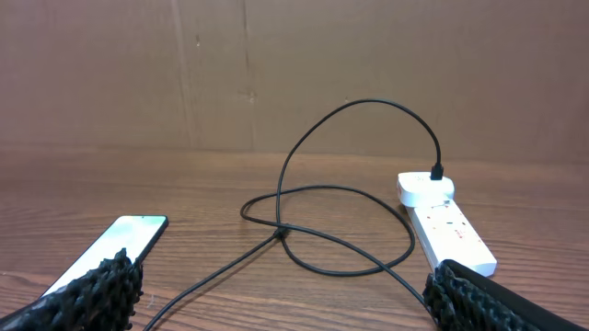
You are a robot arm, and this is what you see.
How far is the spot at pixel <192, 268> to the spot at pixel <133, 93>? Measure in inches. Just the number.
18.3

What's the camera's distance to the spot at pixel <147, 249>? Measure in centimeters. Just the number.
37.2

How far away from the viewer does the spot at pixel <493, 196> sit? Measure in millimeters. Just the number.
466

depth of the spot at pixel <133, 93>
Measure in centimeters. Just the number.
64.4

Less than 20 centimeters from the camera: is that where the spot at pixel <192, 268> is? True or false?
false

